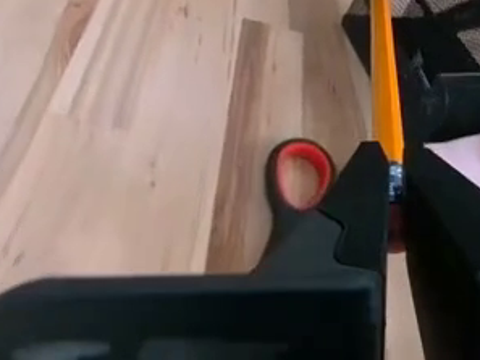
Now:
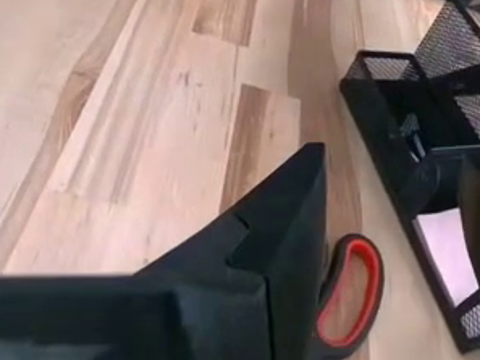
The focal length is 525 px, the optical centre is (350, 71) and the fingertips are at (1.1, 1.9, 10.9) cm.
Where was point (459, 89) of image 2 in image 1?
[465, 20]
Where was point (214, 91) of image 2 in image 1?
[214, 23]
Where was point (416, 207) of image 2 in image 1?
[421, 135]
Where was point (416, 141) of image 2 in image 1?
[421, 74]
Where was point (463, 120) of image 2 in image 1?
[467, 55]
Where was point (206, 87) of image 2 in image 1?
[206, 20]
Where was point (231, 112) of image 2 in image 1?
[233, 44]
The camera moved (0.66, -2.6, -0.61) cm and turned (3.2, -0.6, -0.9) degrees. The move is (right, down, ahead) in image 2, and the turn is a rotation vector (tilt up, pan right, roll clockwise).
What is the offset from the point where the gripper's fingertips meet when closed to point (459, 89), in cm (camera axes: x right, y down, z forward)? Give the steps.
Same point in image 1: (465, 20)
Lens distortion: small
With the camera's turn undone = (465, 20) rotated by (-3.2, 0.6, 0.9) degrees = (471, 51)
Disparity in y = 51 - 89 = -38 px
Pixels from centre = 51 - 71 = -20 px
Depth = (focal length * move down - pixels from centre * move ahead) / disparity = (525 * (-2.6) - (-20) * (-0.61)) / (-38) = (-1365 - 12.2) / (-38) = -1377.2 / (-38) = 36.2 cm
Right of the camera = (x - centre x) * depth / focal length = (459 - 350) * 36.2 / 525 = 7.5 cm
Down from the camera = (y - centre y) * depth / focal length = (89 - 71) * 36.2 / 525 = 1.2 cm
Offset = (right, down, depth) - fingertips = (7.5, 1.2, 36.2) - (1.1, 1.9, 10.9) = (6.4, -0.7, 25.3) cm
Between the fingers? no
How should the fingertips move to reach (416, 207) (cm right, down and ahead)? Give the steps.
Same point in image 1: (421, 135)
Lens distortion: small
With the camera's turn undone = (421, 135) rotated by (-3.2, 0.6, 0.9) degrees = (426, 166)
Disparity in y = 166 - 207 = -41 px
Pixels from centre = 166 - 71 = 95 px
Depth = (focal length * move down - pixels from centre * move ahead) / disparity = (525 * (-2.6) - 95 * (-0.61)) / (-41) = (-1365 - (-57.95)) / (-41) = -1307.05 / (-41) = 31.9 cm
Right of the camera = (x - centre x) * depth / focal length = (416 - 350) * 31.9 / 525 = 4.0 cm
Down from the camera = (y - centre y) * depth / focal length = (207 - 71) * 31.9 / 525 = 8.3 cm
Offset = (right, down, depth) - fingertips = (4.0, 8.3, 31.9) - (1.1, 1.9, 10.9) = (2.9, 6.4, 21.0) cm
Between the fingers? no
